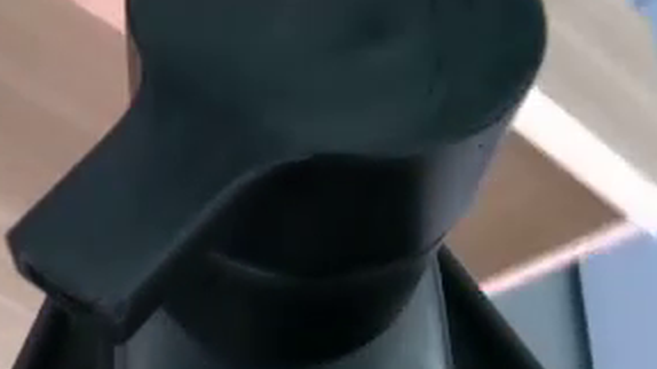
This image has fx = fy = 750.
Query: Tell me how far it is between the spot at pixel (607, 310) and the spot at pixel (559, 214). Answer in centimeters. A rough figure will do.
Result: It's about 177 cm.
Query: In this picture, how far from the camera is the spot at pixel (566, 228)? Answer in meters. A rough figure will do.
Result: I'd say 0.52 m.
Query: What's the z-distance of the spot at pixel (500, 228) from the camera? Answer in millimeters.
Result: It's about 566 mm away.
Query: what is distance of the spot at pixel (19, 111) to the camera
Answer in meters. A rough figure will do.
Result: Somewhere near 0.44 m.
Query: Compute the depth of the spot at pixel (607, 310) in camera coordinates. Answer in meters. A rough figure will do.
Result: Approximately 2.16 m.
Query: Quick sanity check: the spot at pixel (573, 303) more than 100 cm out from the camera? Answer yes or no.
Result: Yes
